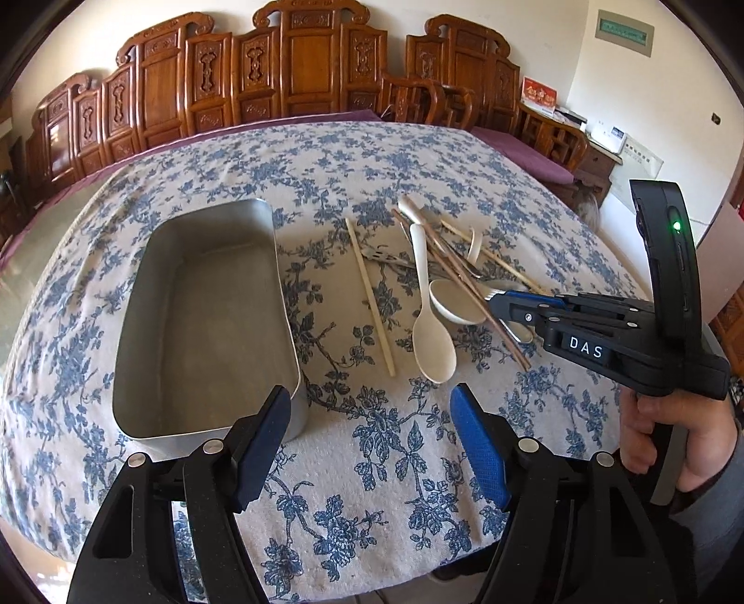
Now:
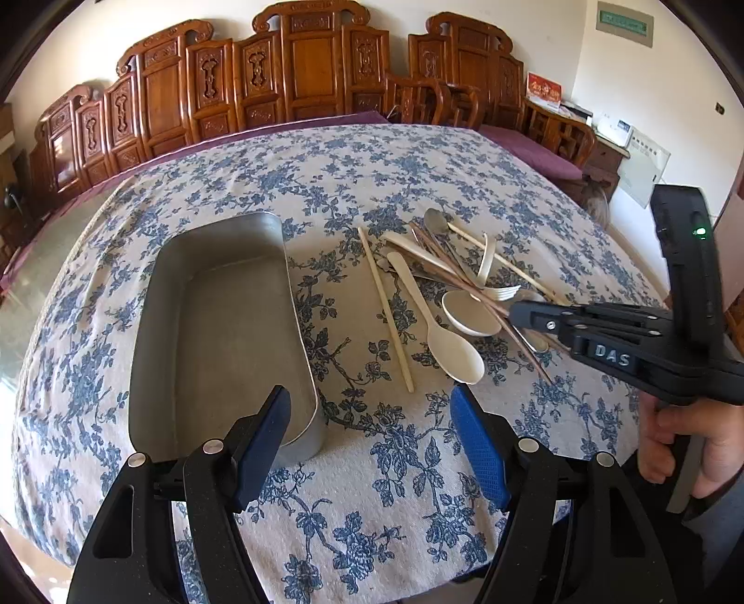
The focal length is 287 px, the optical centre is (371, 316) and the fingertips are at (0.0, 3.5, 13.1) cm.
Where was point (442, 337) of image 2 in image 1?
[427, 324]
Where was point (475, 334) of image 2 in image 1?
[461, 322]
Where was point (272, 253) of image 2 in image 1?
[262, 240]
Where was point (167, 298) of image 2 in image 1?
[156, 282]
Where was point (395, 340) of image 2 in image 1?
[377, 326]
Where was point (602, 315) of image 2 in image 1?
[584, 307]
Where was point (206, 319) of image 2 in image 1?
[194, 304]
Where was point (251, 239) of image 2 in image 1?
[242, 226]
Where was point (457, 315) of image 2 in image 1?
[444, 304]
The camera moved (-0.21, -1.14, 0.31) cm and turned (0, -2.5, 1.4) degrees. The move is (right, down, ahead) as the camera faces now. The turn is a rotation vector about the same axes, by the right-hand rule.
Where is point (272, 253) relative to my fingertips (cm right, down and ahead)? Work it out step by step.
In image 1: (262, 240)
Lens distortion: small
Without the rotation = (262, 240) rotated by (0, 2.5, -1.4) degrees = (274, 244)
Parallax in y = 244 - 253 = -9 px, too small to triangulate
Estimated depth ≈ 27.3 cm
Right of the camera ≈ -10.0 cm
Down from the camera ≈ -6.4 cm
From the fingertips = (right, down, depth) - fingertips = (-10.0, -6.4, 27.3) - (0.0, 3.5, 13.1) = (-10.0, -9.9, 14.2) cm
Would the fingertips close on that exact spot? no
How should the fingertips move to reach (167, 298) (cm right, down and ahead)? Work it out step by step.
In image 1: (156, 282)
Lens distortion: too large to triangulate
Estimated depth ≈ 20.9 cm
Right of the camera ≈ -18.3 cm
Down from the camera ≈ -1.6 cm
From the fingertips = (right, down, depth) - fingertips = (-18.3, -1.6, 20.9) - (0.0, 3.5, 13.1) = (-18.3, -5.1, 7.8) cm
Would the fingertips close on that exact spot? no
